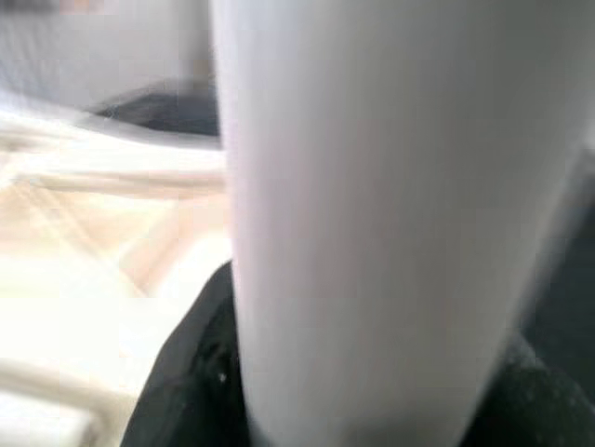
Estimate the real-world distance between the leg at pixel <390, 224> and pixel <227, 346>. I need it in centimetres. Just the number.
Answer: 3
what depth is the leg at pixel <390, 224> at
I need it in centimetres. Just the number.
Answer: 5
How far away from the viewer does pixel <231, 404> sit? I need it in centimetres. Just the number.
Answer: 6
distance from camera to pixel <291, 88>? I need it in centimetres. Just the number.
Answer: 4
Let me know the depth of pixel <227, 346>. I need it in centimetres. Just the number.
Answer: 6
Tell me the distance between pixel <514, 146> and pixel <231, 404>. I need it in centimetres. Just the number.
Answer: 5
